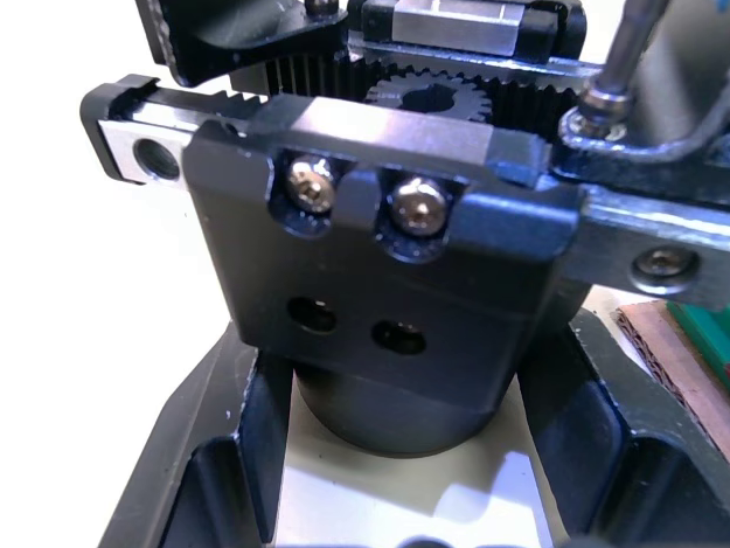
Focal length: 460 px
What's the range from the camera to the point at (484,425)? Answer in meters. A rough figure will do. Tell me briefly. 0.09 metres or so.
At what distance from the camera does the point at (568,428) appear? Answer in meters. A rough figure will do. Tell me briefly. Maybe 0.07 metres.
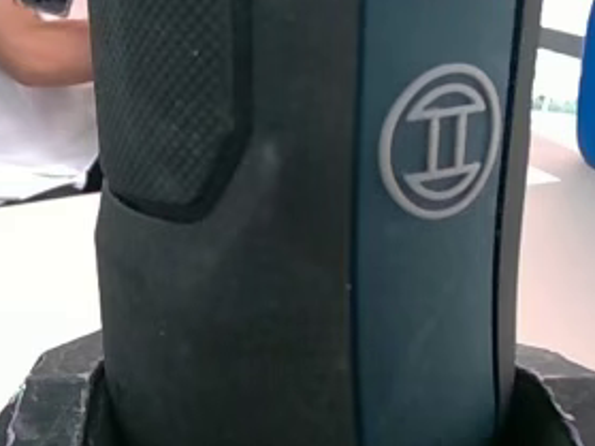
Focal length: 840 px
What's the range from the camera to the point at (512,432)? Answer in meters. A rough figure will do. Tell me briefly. 0.08 metres or so.
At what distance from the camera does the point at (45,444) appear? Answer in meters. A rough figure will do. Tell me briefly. Maybe 0.06 metres.
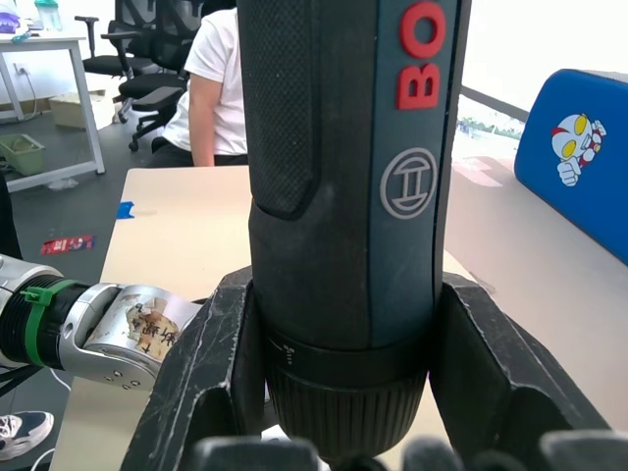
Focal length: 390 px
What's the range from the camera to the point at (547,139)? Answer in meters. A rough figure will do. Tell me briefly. 0.61 metres or so.
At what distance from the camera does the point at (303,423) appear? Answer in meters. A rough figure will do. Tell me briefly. Maybe 0.08 metres.
